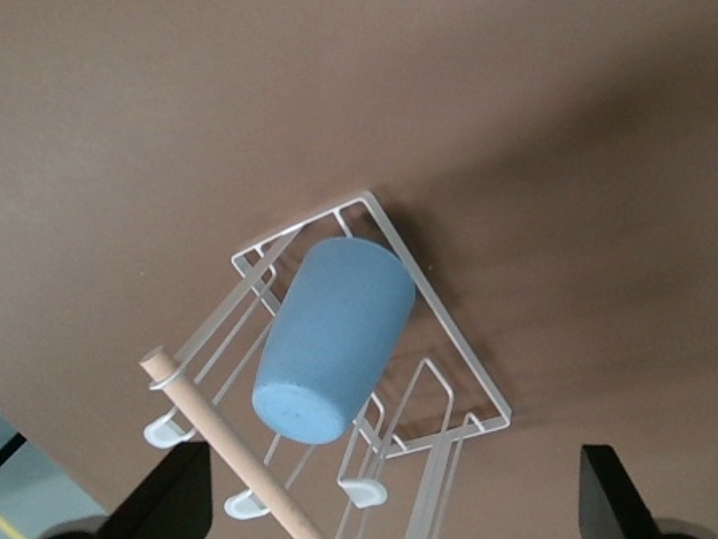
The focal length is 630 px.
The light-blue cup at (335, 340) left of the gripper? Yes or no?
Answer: Yes.
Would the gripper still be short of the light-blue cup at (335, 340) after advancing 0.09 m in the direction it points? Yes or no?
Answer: Yes.
